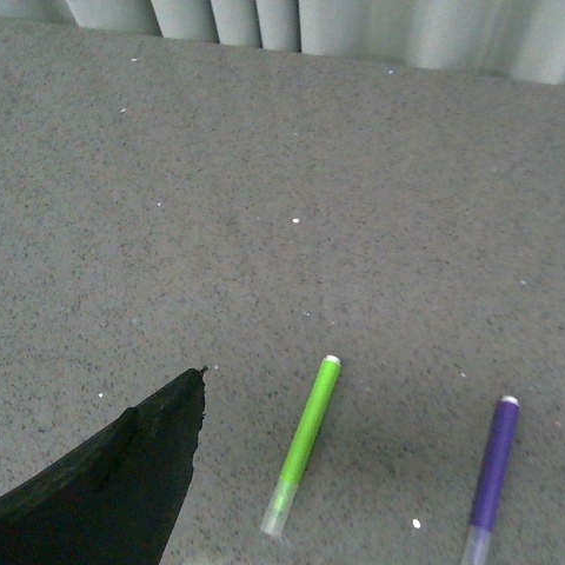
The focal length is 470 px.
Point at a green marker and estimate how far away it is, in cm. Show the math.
Location: (273, 523)
Endpoints: (269, 533), (333, 357)
Span in the image = √((333 - 269)² + (533 - 357)²) = 187 px
Real span ≈ 13.0 cm
Distance from the camera = focal length · real span / span in the image = 470 · 13.0 / 187 = 32.7 cm
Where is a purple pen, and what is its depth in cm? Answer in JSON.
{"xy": [506, 414], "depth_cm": 35.2}
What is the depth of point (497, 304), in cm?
40.8
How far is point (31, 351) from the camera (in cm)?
37.5
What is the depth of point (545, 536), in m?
0.325
